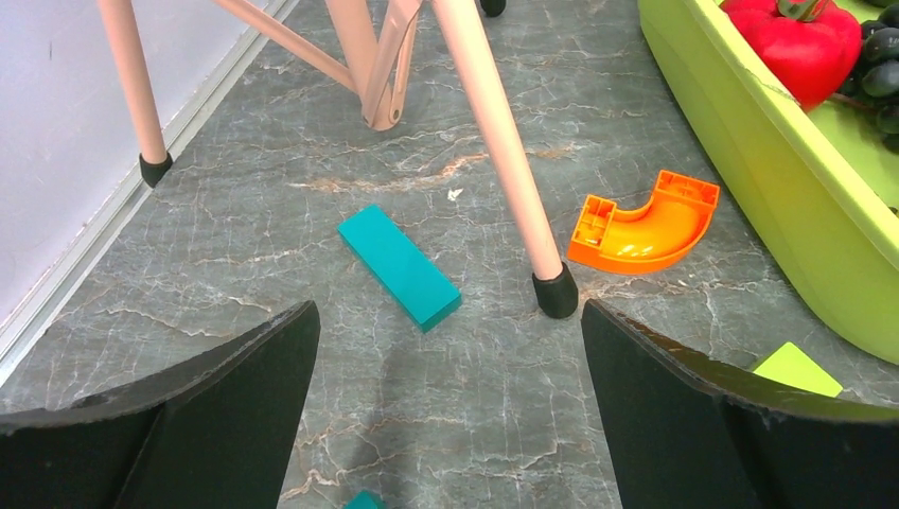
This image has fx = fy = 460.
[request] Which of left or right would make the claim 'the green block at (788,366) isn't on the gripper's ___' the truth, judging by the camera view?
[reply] left
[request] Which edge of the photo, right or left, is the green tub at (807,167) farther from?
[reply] left
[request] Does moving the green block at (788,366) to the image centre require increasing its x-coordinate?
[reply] no
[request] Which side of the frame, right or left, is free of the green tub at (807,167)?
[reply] left
